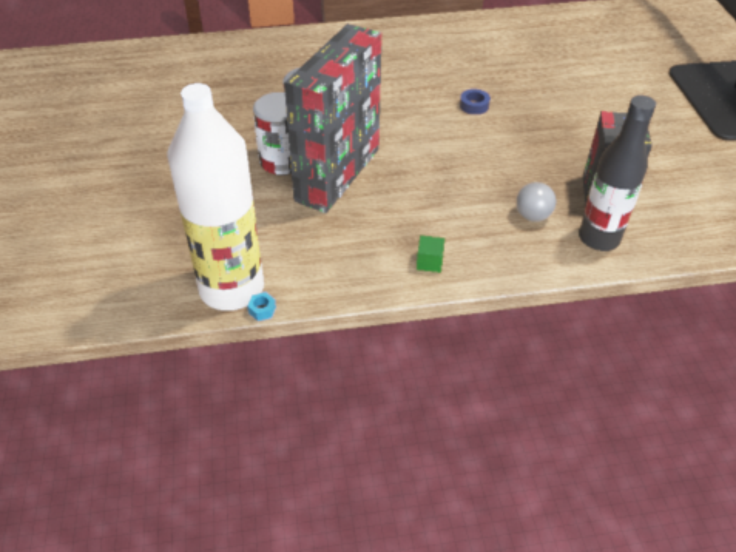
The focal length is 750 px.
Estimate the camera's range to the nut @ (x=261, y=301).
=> 0.99 m
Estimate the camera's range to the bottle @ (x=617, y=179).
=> 0.97 m
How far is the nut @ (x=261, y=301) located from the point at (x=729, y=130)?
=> 0.82 m
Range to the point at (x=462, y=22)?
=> 1.49 m
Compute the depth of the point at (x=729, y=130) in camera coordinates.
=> 1.24 m
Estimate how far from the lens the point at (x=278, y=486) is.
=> 1.70 m
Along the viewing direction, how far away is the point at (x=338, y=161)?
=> 1.08 m
